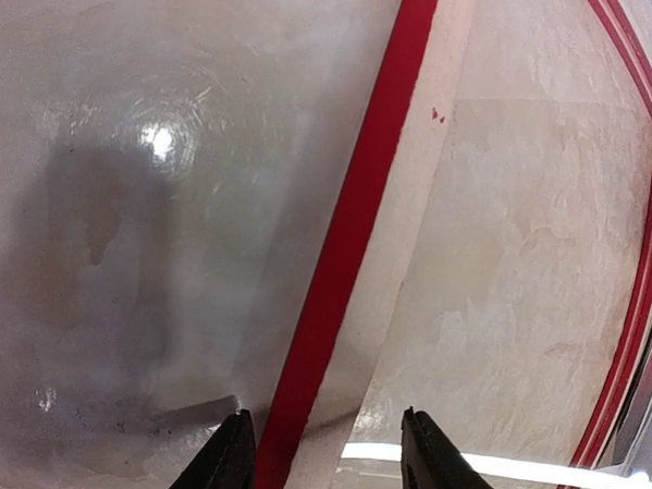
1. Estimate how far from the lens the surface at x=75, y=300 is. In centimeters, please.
7.8 centimetres
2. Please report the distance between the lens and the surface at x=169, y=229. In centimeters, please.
8.8 centimetres
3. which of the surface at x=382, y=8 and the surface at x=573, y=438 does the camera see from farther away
The surface at x=573, y=438
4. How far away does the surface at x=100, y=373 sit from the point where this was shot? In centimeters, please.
8.3 centimetres
